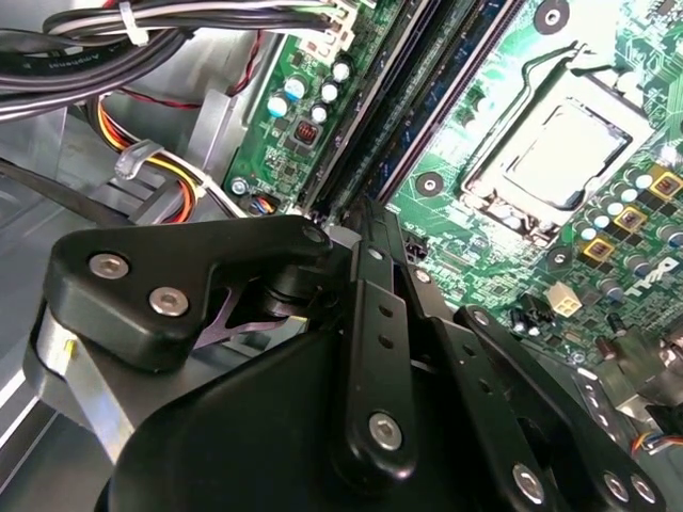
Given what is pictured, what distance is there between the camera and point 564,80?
6.19 inches

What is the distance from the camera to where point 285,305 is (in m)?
0.113

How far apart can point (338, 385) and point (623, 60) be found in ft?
0.534

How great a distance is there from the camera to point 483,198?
0.616 ft

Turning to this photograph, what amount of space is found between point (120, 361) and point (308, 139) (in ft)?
0.412

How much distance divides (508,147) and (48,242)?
0.171 meters

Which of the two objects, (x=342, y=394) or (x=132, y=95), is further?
(x=132, y=95)

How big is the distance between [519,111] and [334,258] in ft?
0.335

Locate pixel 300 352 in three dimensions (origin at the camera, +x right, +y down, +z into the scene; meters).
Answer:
(-0.008, 0.019, 0.081)

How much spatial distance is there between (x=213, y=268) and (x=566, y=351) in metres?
0.222

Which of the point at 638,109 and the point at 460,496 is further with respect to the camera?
the point at 638,109

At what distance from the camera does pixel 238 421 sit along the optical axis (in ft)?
0.202

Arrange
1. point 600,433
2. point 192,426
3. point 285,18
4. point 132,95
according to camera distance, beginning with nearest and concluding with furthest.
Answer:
point 192,426
point 600,433
point 285,18
point 132,95

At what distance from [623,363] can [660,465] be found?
0.159 feet

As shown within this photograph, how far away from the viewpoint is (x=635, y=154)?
0.172 metres

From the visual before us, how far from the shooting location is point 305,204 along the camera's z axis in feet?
0.582

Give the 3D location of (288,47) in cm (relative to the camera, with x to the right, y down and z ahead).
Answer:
(-1.9, -7.8, 15.9)

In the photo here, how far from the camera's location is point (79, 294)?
67 mm

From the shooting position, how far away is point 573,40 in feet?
0.500

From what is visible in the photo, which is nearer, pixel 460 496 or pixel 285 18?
pixel 460 496

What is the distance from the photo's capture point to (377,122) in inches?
6.57

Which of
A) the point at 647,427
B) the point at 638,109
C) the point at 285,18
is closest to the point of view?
the point at 285,18

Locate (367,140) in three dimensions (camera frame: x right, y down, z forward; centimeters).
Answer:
(1.1, -4.6, 17.2)
